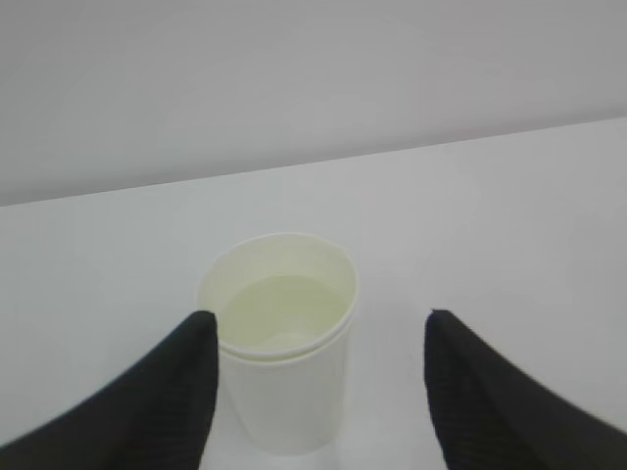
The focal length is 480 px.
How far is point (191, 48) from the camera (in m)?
0.41
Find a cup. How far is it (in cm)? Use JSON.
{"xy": [279, 293], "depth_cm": 23.7}
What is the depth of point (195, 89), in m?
0.43
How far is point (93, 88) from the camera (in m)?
0.41
